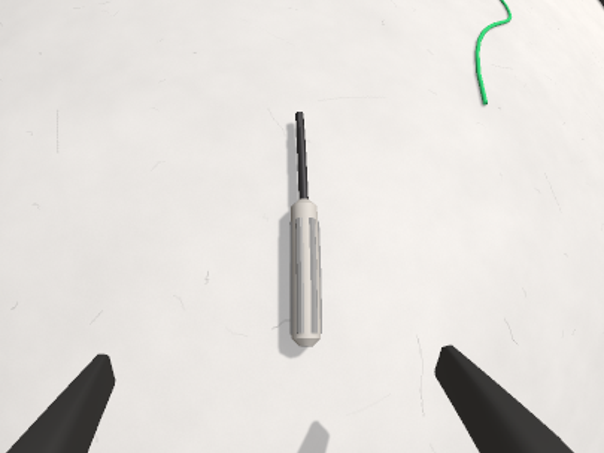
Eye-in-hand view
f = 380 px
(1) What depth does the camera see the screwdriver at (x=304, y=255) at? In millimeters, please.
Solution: 155 millimeters.
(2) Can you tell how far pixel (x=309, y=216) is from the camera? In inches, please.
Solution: 6.4 inches.
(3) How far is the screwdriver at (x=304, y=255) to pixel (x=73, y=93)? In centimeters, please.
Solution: 15.2 centimeters.
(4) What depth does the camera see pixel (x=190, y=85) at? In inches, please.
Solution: 7.4 inches.
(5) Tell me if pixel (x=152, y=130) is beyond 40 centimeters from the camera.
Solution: No.
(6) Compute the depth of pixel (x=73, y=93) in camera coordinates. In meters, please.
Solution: 0.172 meters.
